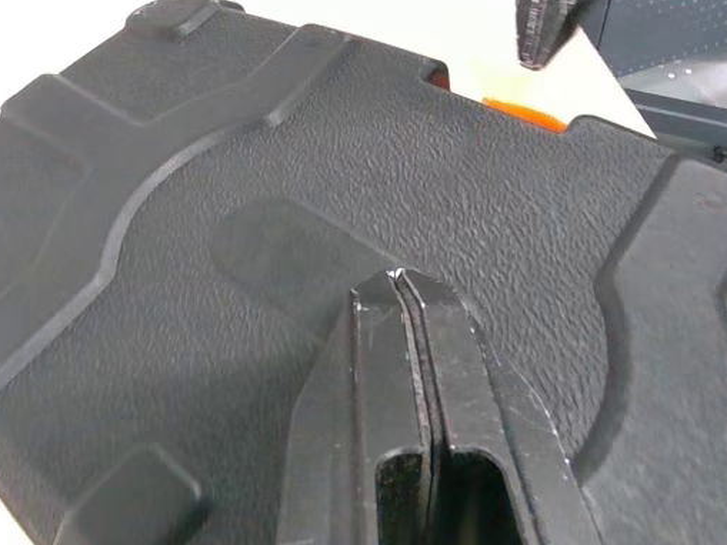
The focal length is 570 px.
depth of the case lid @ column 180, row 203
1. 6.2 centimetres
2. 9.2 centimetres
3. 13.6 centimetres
3. 13.6 centimetres
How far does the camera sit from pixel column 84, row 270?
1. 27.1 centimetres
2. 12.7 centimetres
2. 12.7 centimetres
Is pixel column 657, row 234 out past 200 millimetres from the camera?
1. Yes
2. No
2. No
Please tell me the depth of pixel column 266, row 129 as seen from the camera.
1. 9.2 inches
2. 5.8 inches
2. 5.8 inches
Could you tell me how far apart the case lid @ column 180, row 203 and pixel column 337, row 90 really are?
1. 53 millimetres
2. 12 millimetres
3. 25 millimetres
1. 53 millimetres
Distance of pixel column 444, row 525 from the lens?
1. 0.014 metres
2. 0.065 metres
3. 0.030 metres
2. 0.065 metres
